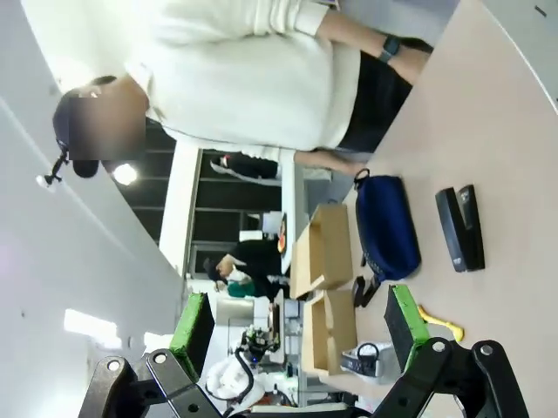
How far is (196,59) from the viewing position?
67.5cm

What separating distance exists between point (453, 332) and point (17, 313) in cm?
228.8

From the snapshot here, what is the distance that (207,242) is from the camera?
20.335 feet

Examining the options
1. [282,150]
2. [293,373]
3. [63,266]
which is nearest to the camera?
[282,150]

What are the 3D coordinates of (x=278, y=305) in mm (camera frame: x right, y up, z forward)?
(-3, -738, 2568)

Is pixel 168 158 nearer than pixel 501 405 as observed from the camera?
No

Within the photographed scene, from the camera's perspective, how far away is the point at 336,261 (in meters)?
0.898

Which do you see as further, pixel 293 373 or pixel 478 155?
pixel 293 373

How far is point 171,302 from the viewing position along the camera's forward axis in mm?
5349

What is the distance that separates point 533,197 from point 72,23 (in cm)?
330.0

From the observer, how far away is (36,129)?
1.689 meters

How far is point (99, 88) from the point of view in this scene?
0.709 meters

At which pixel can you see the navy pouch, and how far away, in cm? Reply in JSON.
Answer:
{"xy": [385, 227], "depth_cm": 57.3}

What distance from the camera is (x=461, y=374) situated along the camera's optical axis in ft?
0.268

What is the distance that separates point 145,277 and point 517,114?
442.6cm

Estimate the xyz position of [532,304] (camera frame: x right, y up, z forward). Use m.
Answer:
(0.278, -0.097, 0.261)

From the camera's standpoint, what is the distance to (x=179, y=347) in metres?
0.103

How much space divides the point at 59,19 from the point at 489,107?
3.215m
